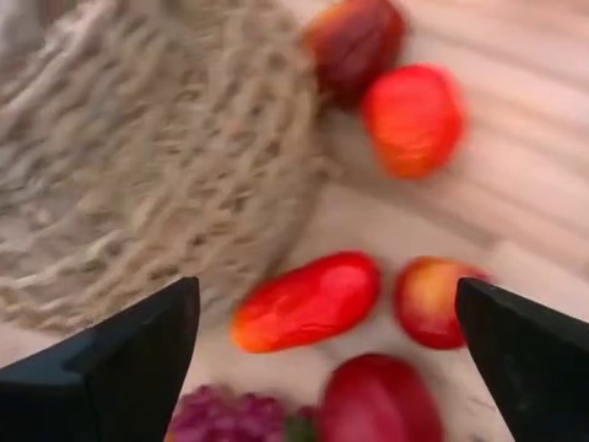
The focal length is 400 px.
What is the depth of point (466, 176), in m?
0.288
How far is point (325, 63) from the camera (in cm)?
28.2
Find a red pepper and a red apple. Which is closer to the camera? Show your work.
Red pepper: pixel (308, 305), depth: about 26.6 cm
Red apple: pixel (426, 290), depth: about 23.4 cm
Depths: 23.4 < 26.6
Closer: red apple
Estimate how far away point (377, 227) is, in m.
0.311
